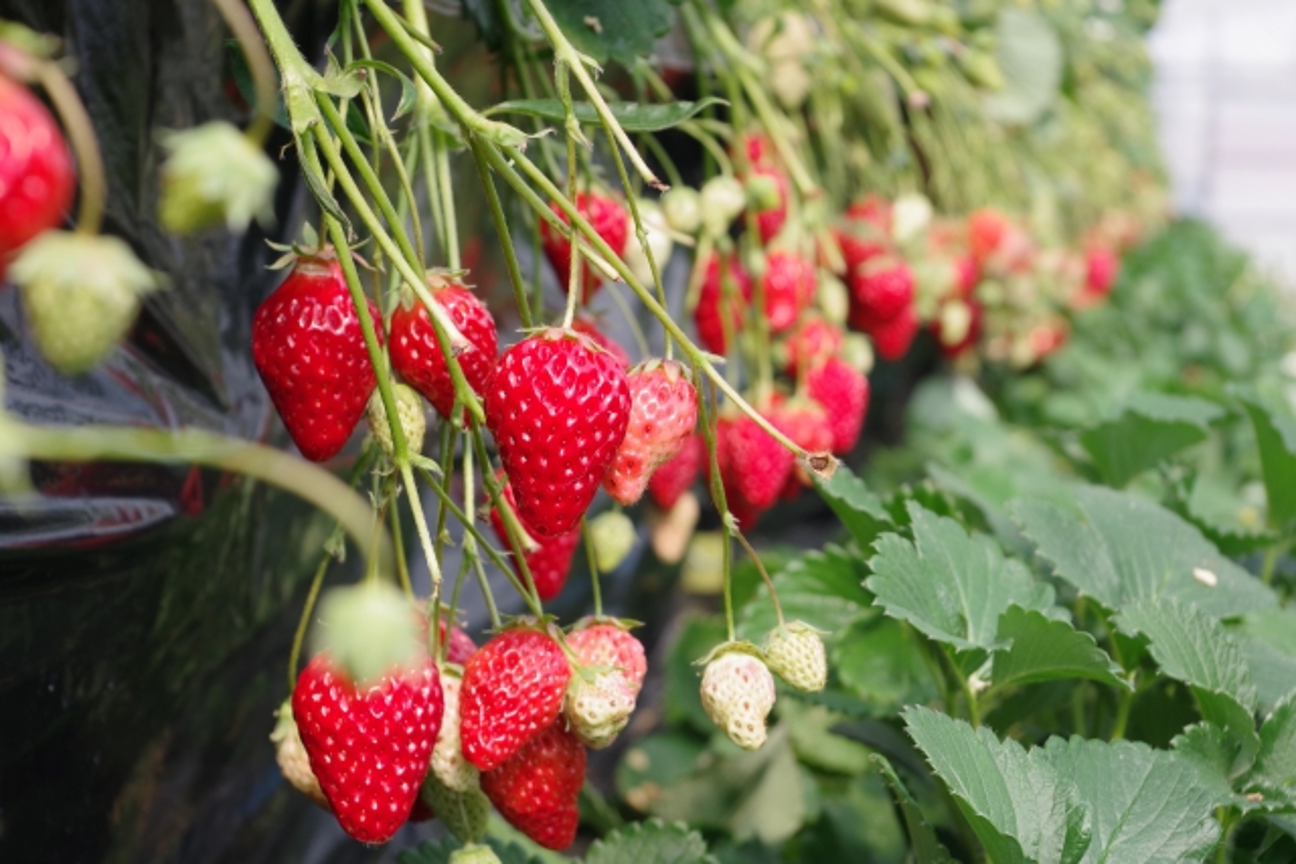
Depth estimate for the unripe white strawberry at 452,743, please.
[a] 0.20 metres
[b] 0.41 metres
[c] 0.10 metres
b
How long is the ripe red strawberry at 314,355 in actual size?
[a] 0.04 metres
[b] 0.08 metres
a
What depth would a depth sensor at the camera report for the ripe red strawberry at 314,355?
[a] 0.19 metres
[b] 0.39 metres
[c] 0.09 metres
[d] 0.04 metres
b
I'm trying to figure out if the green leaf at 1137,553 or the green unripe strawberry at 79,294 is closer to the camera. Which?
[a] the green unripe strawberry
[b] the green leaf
a
